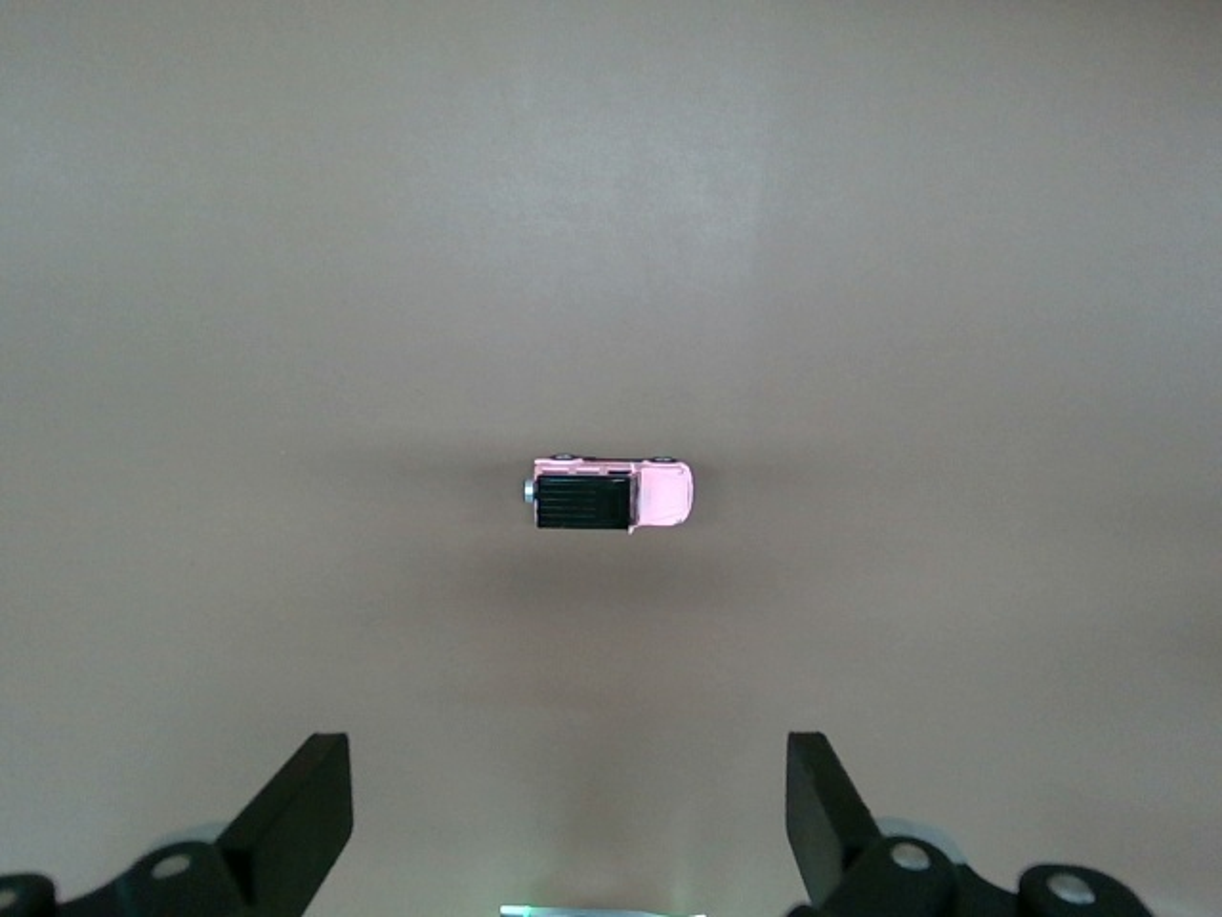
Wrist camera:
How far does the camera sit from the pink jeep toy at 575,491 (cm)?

55.8 centimeters

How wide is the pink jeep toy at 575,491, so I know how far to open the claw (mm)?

54 millimeters

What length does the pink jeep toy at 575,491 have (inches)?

5.1 inches

